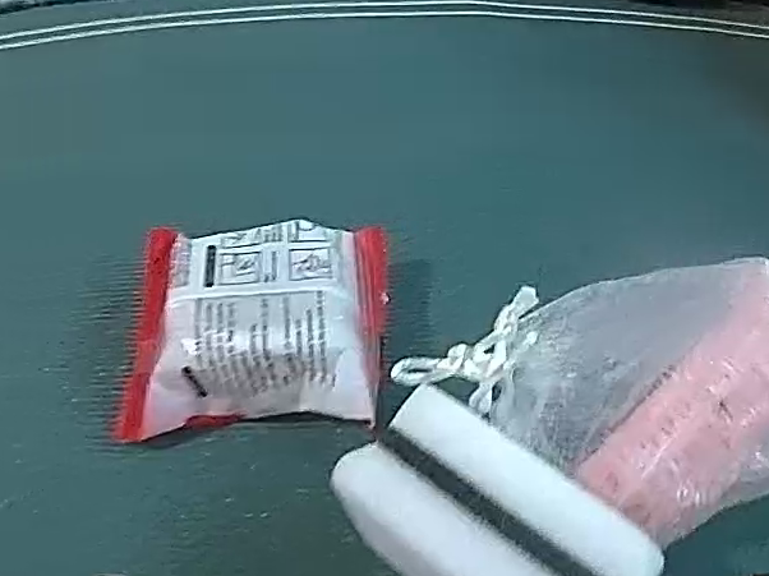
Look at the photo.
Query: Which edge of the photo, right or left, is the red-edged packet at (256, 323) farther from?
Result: right
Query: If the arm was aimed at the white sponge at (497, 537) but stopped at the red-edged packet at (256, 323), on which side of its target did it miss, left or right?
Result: left
